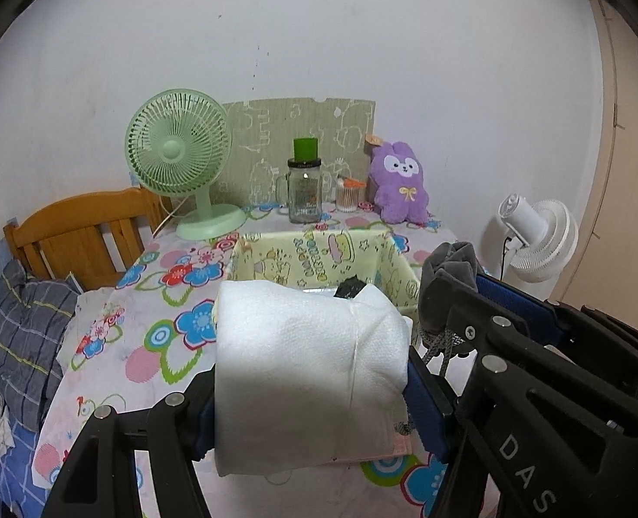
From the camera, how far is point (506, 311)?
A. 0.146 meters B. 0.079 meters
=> B. 0.079 meters
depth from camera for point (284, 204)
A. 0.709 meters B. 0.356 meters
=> A. 0.709 meters
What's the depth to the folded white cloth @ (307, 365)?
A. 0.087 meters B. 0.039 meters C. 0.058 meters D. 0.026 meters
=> A. 0.087 meters
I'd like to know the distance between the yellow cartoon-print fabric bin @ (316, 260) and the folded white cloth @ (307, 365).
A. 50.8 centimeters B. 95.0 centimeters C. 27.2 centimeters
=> C. 27.2 centimeters
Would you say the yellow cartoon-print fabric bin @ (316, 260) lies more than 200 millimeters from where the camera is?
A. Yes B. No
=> A. Yes
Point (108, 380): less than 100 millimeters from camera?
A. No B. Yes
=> A. No
